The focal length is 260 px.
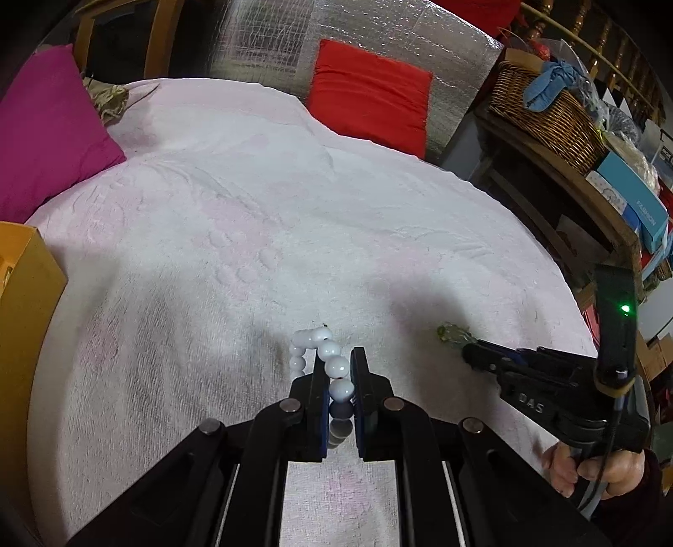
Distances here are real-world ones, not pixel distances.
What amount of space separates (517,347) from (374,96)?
29.62 inches

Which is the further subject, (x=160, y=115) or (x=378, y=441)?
(x=160, y=115)

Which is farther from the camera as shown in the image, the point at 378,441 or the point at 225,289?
the point at 225,289

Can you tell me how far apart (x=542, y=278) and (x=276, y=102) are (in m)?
0.647

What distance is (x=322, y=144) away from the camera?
1.391 feet

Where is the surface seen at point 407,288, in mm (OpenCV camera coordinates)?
(69, 0, 241)

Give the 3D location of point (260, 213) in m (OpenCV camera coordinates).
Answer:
(-0.075, -0.076, 0.245)

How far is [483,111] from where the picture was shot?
2.342 feet

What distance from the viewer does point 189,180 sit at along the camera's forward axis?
242 mm

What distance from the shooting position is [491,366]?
176 millimetres

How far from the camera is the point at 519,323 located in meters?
0.269

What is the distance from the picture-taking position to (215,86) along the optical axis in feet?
1.234

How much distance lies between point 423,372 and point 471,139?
3.789 feet

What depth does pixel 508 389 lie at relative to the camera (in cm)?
12.5

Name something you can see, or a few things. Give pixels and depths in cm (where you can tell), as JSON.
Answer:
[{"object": "blue box", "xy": [635, 206]}, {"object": "white bead bracelet", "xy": [332, 362]}, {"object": "orange box", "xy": [25, 278]}, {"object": "magenta cushion", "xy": [46, 139]}, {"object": "red cushion", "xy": [370, 97], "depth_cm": 61.4}, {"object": "wooden shelf", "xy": [560, 180]}]

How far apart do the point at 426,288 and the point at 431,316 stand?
3.3cm

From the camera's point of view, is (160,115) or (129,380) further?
(160,115)

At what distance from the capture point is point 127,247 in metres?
0.170
